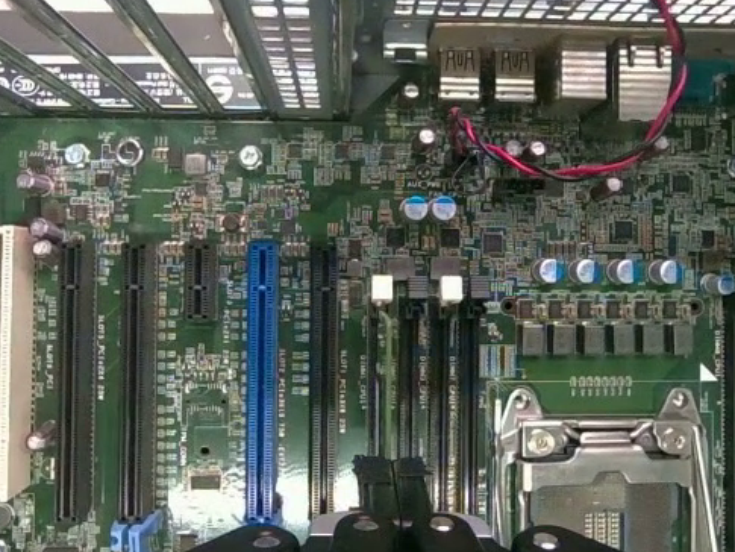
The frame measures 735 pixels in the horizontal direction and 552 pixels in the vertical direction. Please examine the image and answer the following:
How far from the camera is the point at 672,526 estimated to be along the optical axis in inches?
8.21

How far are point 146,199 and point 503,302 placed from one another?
0.13m

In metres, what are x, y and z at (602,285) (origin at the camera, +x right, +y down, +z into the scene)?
(0.082, 0.003, 0.209)

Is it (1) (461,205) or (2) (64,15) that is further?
(1) (461,205)

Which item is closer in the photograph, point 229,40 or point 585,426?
point 229,40

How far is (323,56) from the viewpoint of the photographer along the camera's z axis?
0.471 ft

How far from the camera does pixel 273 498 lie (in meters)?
0.20

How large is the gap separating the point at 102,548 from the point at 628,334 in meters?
0.19

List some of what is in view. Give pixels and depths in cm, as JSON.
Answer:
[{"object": "socket", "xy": [606, 483], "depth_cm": 20.7}]

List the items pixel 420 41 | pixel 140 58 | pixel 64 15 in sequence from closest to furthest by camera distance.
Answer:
pixel 64 15 → pixel 140 58 → pixel 420 41

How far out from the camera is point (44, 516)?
20.1 centimetres

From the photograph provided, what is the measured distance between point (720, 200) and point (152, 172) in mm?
200

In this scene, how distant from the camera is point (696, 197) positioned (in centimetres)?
21.1

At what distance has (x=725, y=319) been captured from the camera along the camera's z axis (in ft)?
0.69

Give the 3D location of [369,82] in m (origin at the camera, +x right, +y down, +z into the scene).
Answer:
(0.001, -0.066, 0.200)

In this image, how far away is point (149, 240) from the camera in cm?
20.1

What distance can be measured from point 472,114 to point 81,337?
153 millimetres

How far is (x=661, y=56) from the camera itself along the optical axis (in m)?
0.18
